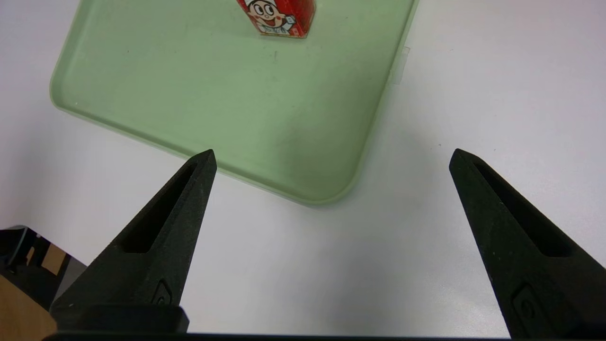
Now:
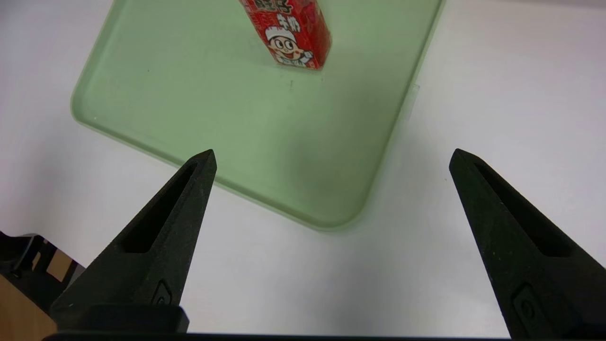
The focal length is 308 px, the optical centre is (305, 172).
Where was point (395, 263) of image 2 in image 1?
[389, 235]
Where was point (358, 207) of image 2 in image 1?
[349, 178]
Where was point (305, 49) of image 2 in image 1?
[287, 14]
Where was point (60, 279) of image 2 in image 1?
[55, 273]
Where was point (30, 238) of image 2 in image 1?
[22, 232]
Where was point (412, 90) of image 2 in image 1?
[402, 52]
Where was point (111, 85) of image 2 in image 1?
[91, 68]
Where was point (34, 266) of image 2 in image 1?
[28, 261]
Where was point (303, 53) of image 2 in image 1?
[284, 18]
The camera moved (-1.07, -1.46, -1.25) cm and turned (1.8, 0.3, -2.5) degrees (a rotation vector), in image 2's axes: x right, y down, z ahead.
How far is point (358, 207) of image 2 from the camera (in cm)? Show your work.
In image 1: (349, 178)
Lens distortion: small
Corrected for the turn = (349, 178) rotated by (-1.8, -0.3, 2.5) degrees = (347, 190)
Shift in y = 190 − 207 = -17 px
Pixels from centre = 190 − 172 = 18 px
Depth = (focal length × move down − pixels from centre × move ahead) / shift = (308 × (-1.46) − 18 × (-1.25)) / (-17) = (-449.68 − (-22.5)) / (-17) = -427.18 / (-17) = 25.1 cm
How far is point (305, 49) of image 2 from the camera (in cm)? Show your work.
In image 1: (287, 14)
Lens distortion: small
Corrected for the turn = (287, 14) rotated by (-1.8, -0.3, 2.5) degrees = (292, 25)
Shift in y = 25 − 49 = -24 px
Pixels from centre = 25 − 172 = -147 px
Depth = (focal length × move down − pixels from centre × move ahead) / shift = (308 × (-1.46) − (-147) × (-1.25)) / (-24) = (-449.68 − 183.75) / (-24) = -633.43 / (-24) = 26.4 cm
